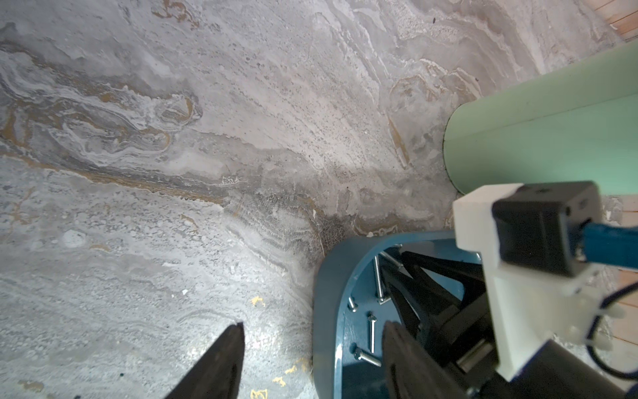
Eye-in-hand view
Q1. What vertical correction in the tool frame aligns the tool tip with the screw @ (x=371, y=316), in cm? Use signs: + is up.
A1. -9.6

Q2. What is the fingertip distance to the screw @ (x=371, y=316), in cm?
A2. 13.7

